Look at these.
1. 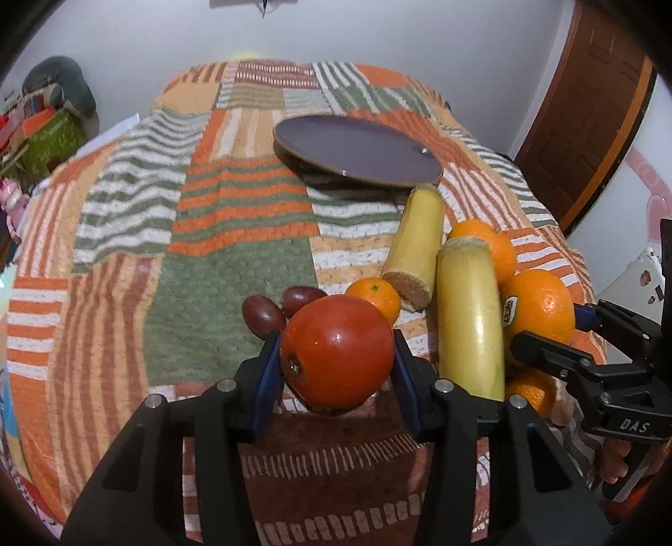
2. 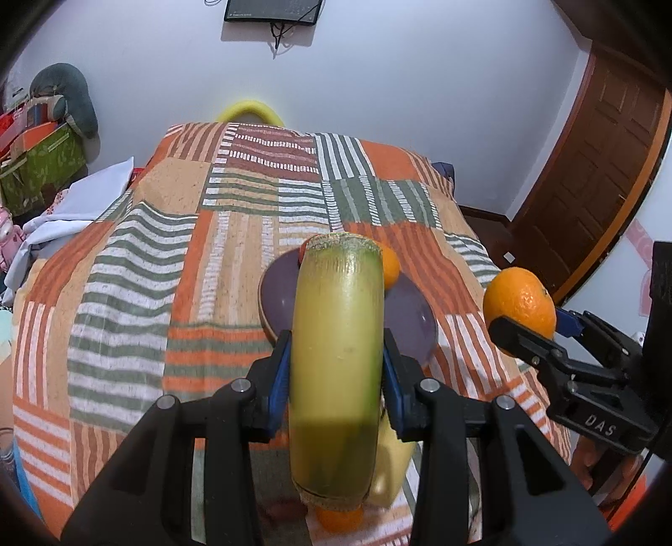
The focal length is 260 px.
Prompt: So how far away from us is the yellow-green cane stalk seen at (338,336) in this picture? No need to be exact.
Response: 3in

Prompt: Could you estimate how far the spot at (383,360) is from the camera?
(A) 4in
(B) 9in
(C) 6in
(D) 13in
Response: A

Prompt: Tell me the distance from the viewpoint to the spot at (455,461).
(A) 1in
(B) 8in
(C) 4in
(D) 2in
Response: D

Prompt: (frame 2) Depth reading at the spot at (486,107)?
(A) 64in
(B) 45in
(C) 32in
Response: B

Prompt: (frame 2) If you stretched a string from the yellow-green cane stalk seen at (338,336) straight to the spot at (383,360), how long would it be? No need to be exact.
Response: 1in

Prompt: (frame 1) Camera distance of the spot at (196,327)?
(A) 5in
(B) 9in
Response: A

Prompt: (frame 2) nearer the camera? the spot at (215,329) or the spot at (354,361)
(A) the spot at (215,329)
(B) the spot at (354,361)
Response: B

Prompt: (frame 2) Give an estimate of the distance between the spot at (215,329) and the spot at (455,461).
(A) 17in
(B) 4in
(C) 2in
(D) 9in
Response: D

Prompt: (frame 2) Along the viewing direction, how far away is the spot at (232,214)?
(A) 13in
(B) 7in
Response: A

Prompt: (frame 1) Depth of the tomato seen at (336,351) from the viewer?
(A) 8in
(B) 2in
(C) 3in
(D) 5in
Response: C

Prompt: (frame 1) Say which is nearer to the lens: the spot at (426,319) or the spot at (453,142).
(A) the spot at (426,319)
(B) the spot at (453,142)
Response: A

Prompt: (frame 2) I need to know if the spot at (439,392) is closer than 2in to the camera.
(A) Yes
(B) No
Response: B

